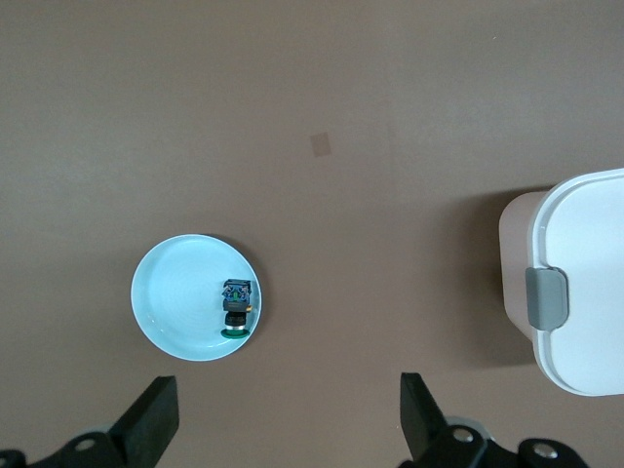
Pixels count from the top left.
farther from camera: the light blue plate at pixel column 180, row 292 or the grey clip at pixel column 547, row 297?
the light blue plate
